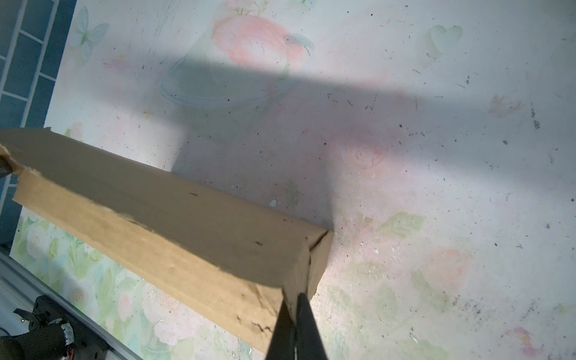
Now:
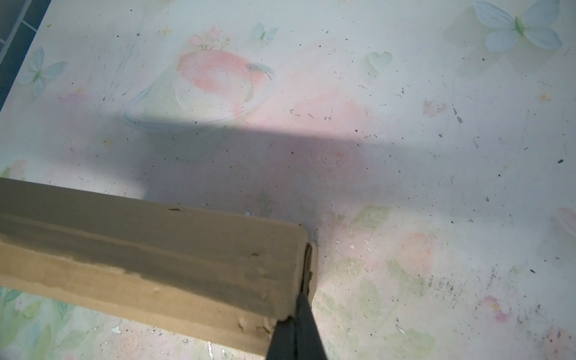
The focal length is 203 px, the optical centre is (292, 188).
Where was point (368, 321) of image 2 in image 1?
[382, 324]
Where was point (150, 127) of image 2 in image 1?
[185, 101]
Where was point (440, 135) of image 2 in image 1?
[505, 141]
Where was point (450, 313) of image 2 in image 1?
[471, 335]
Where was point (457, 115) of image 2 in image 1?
[535, 118]
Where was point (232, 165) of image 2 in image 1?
[262, 150]
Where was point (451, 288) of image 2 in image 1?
[478, 311]
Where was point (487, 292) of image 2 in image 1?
[520, 324]
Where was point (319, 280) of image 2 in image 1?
[338, 277]
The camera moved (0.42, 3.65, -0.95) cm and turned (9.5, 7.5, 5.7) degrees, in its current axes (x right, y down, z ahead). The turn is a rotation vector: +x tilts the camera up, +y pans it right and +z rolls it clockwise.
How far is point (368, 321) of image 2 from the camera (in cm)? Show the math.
Match in image 1: (382, 324)
Lens distortion: small, but non-square pixels can throw off triangulation
Depth by eye ~ 24.2 cm
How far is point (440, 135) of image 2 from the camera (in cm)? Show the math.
Match in image 1: (505, 141)
Lens distortion: small
With the camera's turn undone = (505, 141) rotated by (-9.5, -7.5, -5.7) degrees = (448, 162)
Parallax in y = 162 - 135 = 27 px
Pixels from centre = 162 - 188 = -26 px
Depth = (focal length * move down - pixels from centre * move ahead) / parallax = (203 * 3.65 - (-26) * (-0.95)) / 27 = (740.95 - 24.7) / 27 = 716.25 / 27 = 26.5 cm
